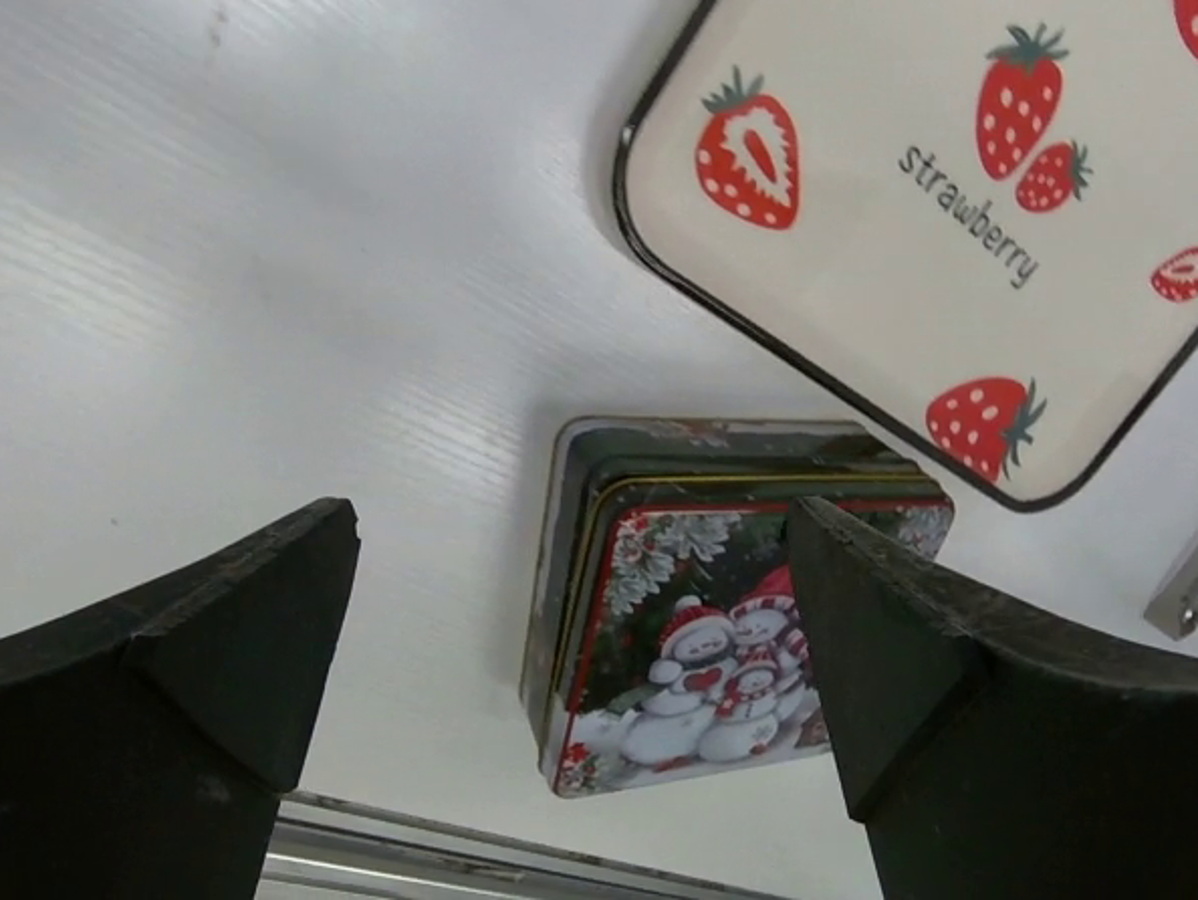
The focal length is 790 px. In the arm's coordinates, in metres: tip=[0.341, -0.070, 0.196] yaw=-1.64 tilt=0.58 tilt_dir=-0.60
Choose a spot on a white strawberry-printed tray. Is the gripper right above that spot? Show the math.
White strawberry-printed tray: at (954, 198)
Where the gripper would land: (436, 298)
Offset right in the image ≈ 0.242 m
Offset up in the image ≈ 0.029 m
Image right, in the arm's axes = (cos(yaw), sin(yaw)) = (cos(-1.64), sin(-1.64)) = (-0.069, -0.998)
Image up, in the arm's axes = (-sin(yaw), cos(yaw)) = (0.998, -0.069)
Move = offset right × image right + offset up × image up = 0.242 × (-0.069, -0.998) + 0.029 × (0.998, -0.069) = (0.012, -0.244) m
Goal = tip + move = (0.341, -0.070) + (0.012, -0.244) = (0.353, -0.314) m
Distance to move = √(0.012² + (-0.244)²) = 0.244 m
Lined up (within 0.02 m)? 0.244 ≥ 0.02, so no
